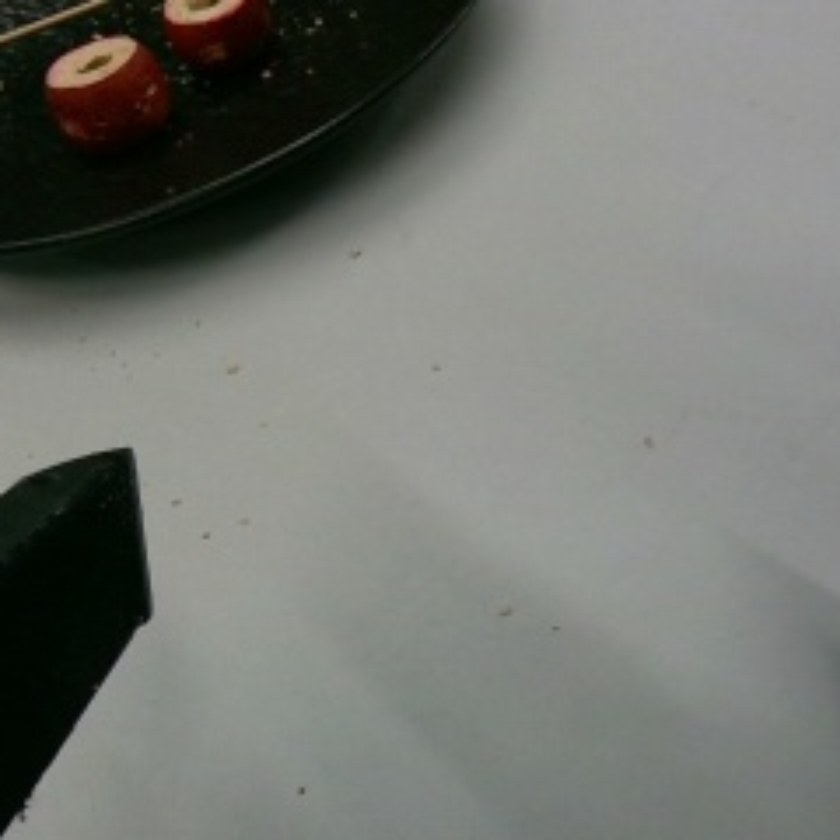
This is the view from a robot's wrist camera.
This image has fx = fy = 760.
The breadth of the red fruit slice at pixel (106, 78) is about 2.8cm.
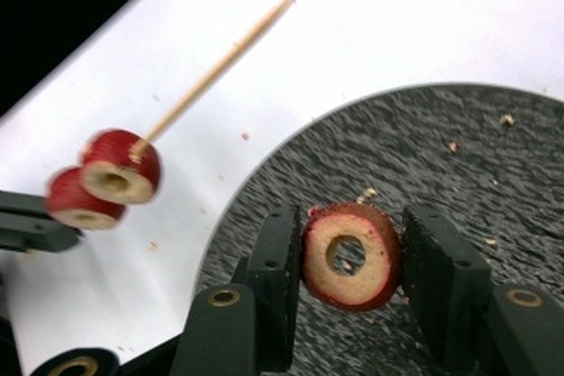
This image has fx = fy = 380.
The breadth of the round fruit slice at pixel (343, 221) is about 2.2cm.
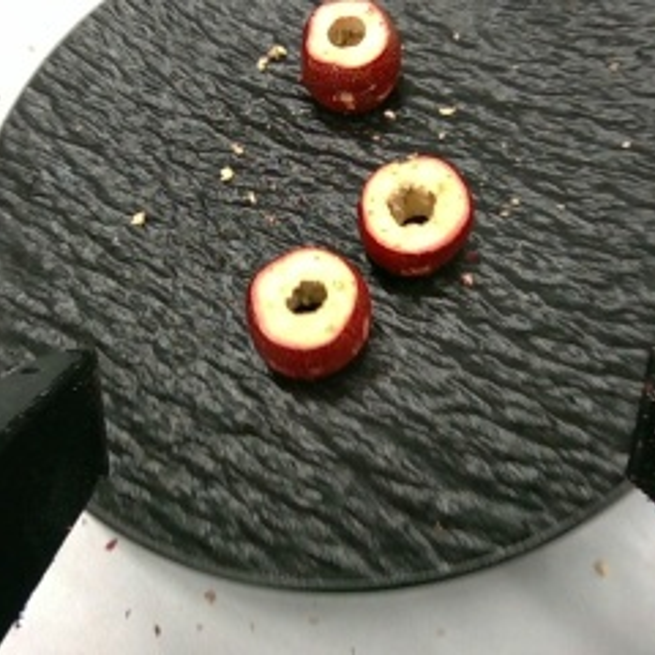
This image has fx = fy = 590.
The breadth of the cored apple slice at pixel (307, 304) is about 2.8cm.
